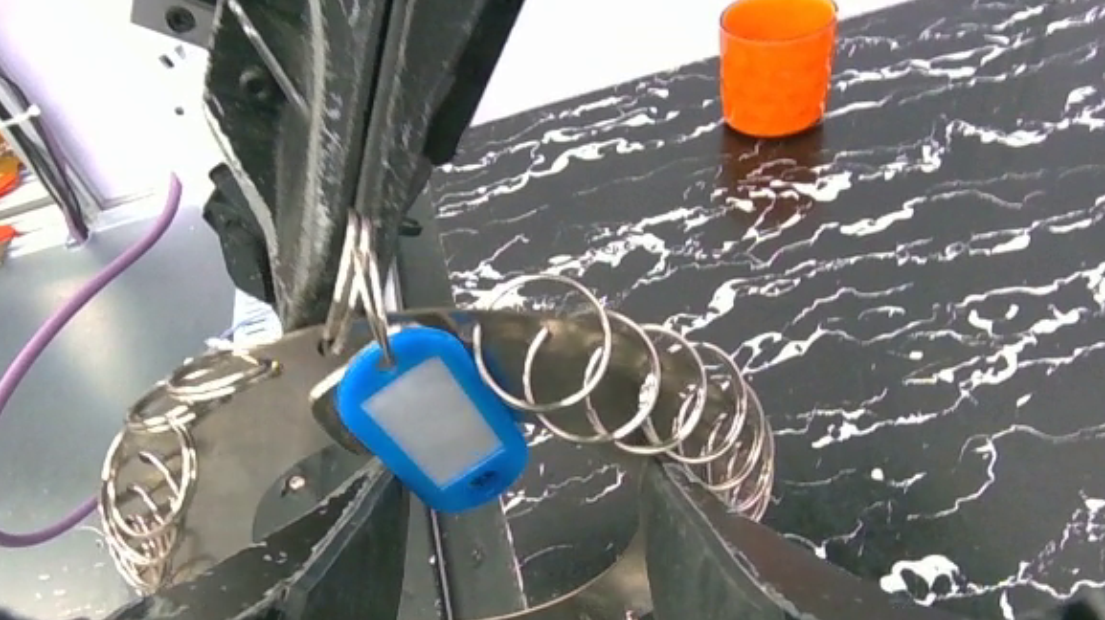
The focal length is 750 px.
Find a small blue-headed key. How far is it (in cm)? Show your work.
Location: (426, 418)
Opposite edges: (379, 458), (486, 384)
Apparent size = sqrt((486 - 379)^2 + (458 - 384)^2) = 130 px
Physical size: about 2.1 cm
Depth = focal length * physical size / apparent size = 750 * 2.1 / 130 = 12.1 cm
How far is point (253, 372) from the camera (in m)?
0.124
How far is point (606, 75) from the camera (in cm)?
74.2
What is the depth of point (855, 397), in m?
0.427
